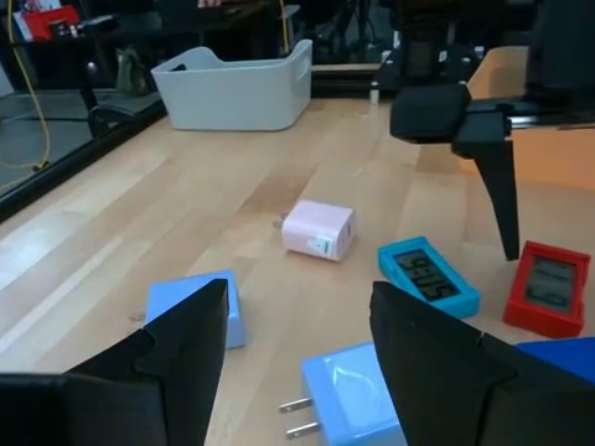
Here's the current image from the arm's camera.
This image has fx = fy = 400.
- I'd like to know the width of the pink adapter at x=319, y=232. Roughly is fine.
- Looks like 51 mm.
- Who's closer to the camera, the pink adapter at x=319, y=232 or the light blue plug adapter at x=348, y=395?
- It's the light blue plug adapter.
